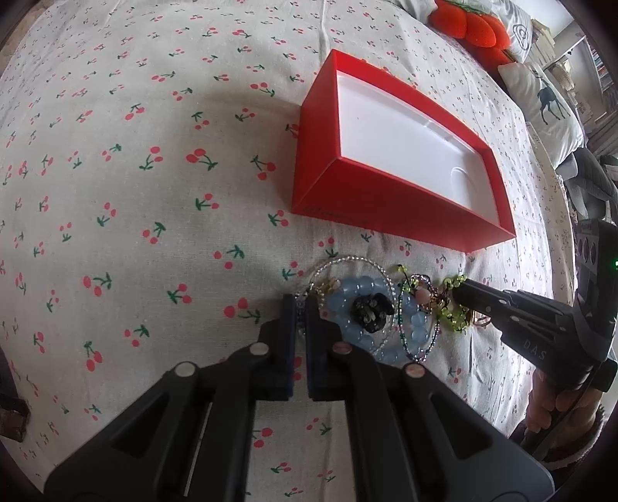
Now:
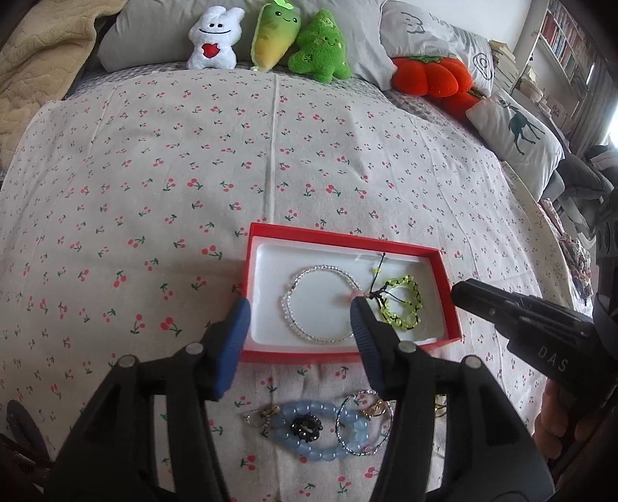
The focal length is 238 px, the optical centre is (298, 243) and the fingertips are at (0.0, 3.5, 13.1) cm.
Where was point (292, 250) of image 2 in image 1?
[368, 93]
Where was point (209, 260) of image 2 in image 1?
[259, 94]
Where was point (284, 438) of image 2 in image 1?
[344, 326]
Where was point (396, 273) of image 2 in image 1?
[455, 155]
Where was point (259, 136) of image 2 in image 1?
[308, 14]
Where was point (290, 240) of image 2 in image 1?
[365, 81]
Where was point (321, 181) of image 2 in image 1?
[376, 62]
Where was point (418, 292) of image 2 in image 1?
[472, 182]
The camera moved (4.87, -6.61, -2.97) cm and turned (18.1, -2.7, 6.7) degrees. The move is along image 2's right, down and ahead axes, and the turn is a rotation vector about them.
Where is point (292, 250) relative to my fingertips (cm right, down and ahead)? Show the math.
In image 1: (368, 93)
Lens distortion: too large to triangulate
Depth ≈ 18.3 cm
Right of the camera = (x - centre x) * depth / focal length = (292 - 298) * 18.3 / 238 = -0.5 cm
Down from the camera = (y - centre y) * depth / focal length = (250 - 243) * 18.3 / 238 = 0.5 cm
From the fingertips = (right, down, depth) - fingertips = (-0.5, 0.5, 18.3) - (0.0, 3.5, 13.1) = (-0.5, -3.0, 5.2) cm
Between the fingers? no
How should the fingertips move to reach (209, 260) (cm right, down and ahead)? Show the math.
In image 1: (259, 94)
Lens distortion: too large to triangulate
Depth ≈ 19.8 cm
Right of the camera ≈ -7.8 cm
Down from the camera ≈ 1.4 cm
From the fingertips = (right, down, depth) - fingertips = (-7.8, 1.4, 19.8) - (0.0, 3.5, 13.1) = (-7.8, -2.1, 6.7) cm
Between the fingers? no
